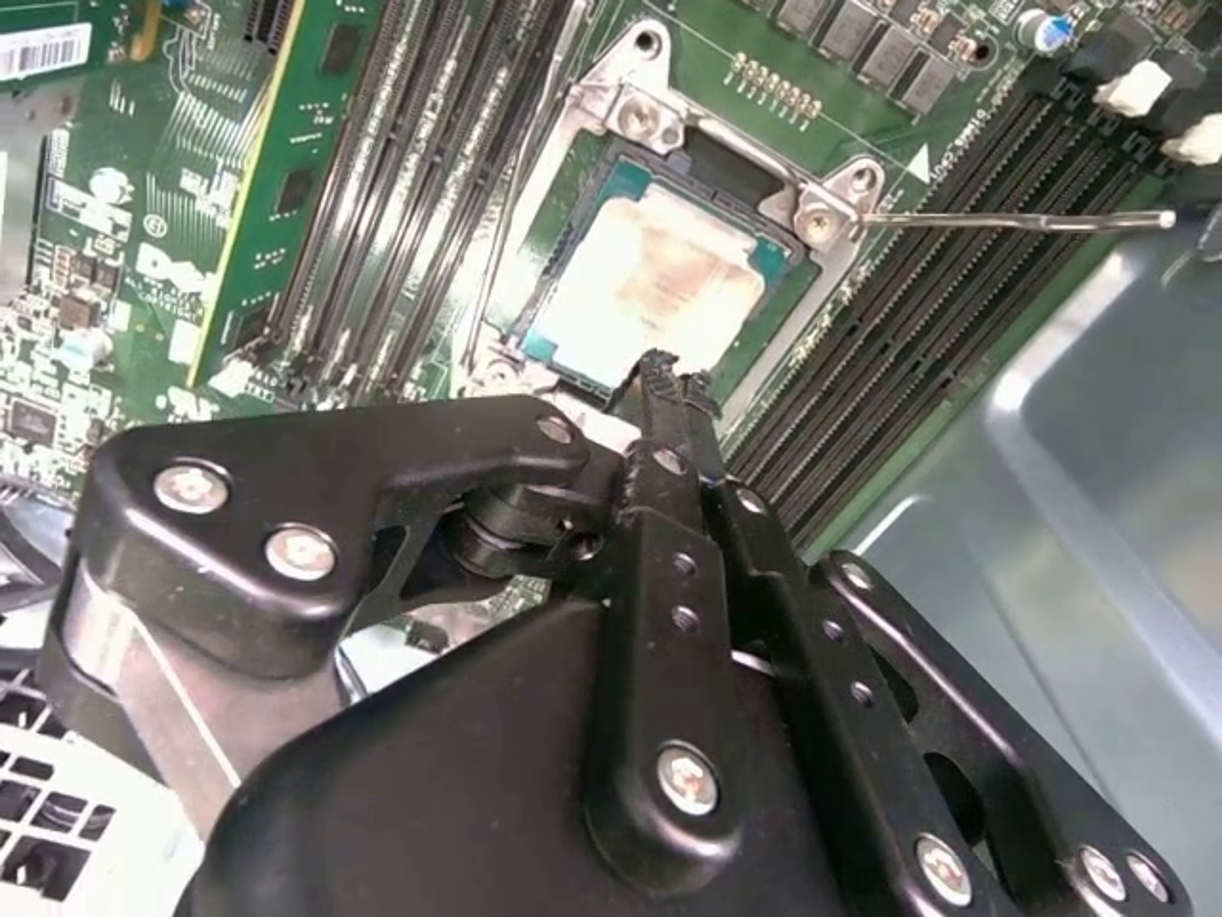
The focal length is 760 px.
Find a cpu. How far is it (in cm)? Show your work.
Position in the image: (659, 287)
Edges: (601, 386), (702, 211)
Apparent size = √((702 − 601)² + (386 − 211)²) = 202 px
Real size ≈ 4.9 cm
Distance = focal length × real size ÷ apparent size = 760 × 4.9 ÷ 202 = 18.4 cm
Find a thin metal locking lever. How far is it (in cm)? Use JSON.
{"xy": [1012, 218], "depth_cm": 17.0}
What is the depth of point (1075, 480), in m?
0.167
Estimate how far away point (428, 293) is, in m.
0.183
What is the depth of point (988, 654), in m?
0.167
